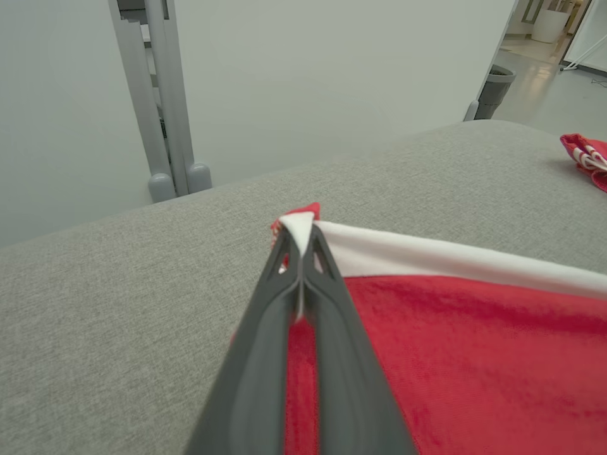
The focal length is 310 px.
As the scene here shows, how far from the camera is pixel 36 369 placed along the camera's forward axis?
0.137 meters

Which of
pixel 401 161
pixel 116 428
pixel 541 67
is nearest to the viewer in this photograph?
pixel 116 428

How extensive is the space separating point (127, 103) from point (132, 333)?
391 millimetres

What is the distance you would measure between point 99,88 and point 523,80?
9.781 ft

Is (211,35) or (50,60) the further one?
(211,35)

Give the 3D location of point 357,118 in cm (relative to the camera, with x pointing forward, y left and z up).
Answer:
(71.9, -12.9, 25.9)

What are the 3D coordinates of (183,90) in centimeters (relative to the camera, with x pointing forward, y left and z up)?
(45.8, 18.6, 21.3)

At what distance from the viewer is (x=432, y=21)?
2.235 ft

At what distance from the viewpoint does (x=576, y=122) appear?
1680 millimetres

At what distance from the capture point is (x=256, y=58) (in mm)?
496

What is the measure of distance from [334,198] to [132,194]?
0.393 m

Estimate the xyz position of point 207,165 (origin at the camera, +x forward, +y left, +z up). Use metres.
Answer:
(0.556, 0.177, 0.115)

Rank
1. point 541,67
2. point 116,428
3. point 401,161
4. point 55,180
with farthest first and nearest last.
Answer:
1. point 541,67
2. point 55,180
3. point 401,161
4. point 116,428

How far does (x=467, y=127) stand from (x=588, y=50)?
348.7 centimetres

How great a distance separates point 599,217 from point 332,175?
25.0 centimetres

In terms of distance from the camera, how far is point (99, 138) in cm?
42.4

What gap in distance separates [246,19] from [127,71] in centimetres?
19.4

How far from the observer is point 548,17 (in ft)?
10.488

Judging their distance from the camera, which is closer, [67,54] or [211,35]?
[67,54]

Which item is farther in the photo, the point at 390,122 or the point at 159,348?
the point at 390,122

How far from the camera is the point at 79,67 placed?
1.195 feet

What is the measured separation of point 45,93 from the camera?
0.358 metres

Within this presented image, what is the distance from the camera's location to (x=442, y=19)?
0.698 metres
